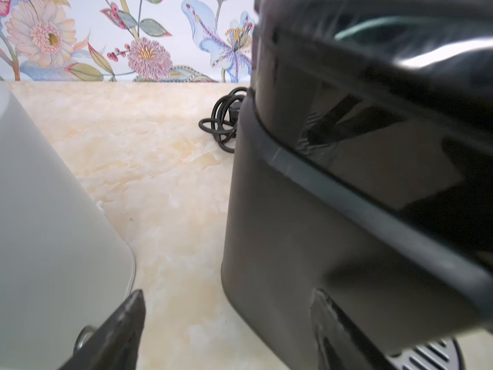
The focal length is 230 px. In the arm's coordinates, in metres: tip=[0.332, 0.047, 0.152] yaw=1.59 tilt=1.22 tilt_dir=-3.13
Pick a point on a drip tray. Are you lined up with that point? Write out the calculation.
Drip tray: at (430, 364)
Where the gripper would land if lowered vertically: (223, 359)
Offset right in the picture ≈ 0.172 m
Offset up in the picture ≈ -0.003 m
Picture right, in the arm's axes = (cos(yaw), sin(yaw)) = (cos(1.59), sin(1.59)) = (-0.019, 1.000)
Picture up, in the arm's axes = (-sin(yaw), cos(yaw)) = (-1.000, -0.019)
Move = offset right · picture right + offset up · picture up = 0.172 · (-0.019, 1.000) + (-0.003) · (-1.000, -0.019) = (0.000, 0.172) m
Target = tip + move = (0.332, 0.047) + (0.000, 0.172) = (0.332, 0.219) m
Length of the move = √(0.000² + 0.172²) = 0.172 m
Lined up (within 0.02 m)? 0.172 ≥ 0.02, so no
